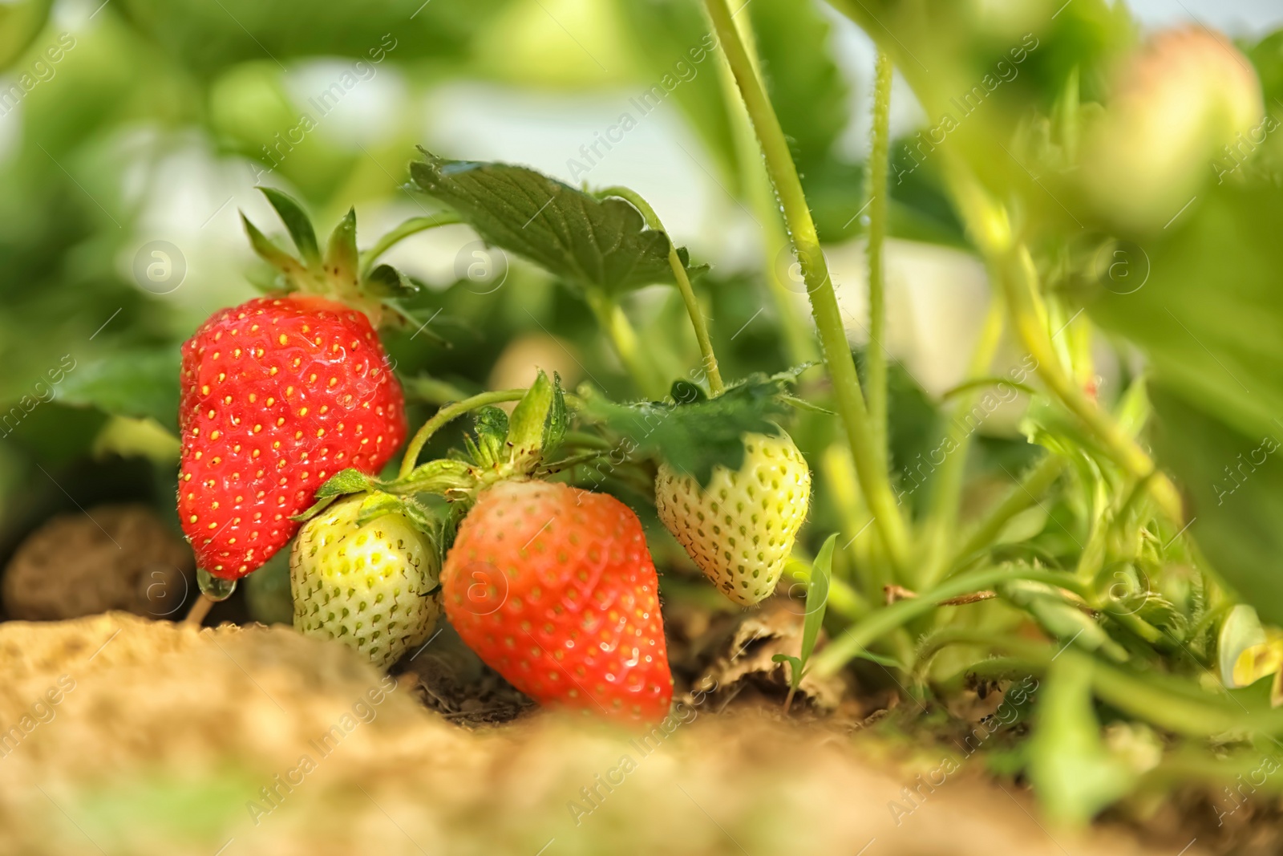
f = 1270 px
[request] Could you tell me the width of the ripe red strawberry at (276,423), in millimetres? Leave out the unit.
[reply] 32
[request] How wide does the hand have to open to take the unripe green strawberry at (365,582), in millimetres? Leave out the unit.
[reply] 21
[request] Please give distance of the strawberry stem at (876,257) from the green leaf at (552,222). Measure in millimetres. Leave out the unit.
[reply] 53
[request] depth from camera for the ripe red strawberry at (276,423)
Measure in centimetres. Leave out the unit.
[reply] 18.2
